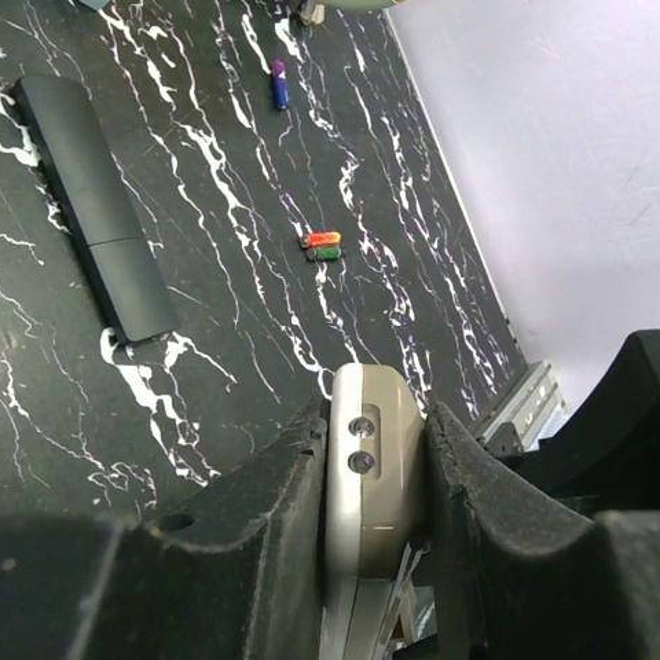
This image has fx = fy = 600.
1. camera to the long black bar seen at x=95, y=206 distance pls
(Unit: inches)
Roughly 12.6 in.
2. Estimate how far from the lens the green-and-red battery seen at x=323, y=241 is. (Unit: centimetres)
Approximately 48.7 cm.
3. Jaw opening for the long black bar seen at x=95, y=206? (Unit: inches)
1.5 in
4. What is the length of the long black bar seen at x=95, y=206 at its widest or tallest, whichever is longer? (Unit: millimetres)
Looks like 153 mm.
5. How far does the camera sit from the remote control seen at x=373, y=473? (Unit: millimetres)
About 117 mm.
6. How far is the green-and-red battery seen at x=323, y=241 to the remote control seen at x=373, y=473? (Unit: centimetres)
I get 38.7 cm.
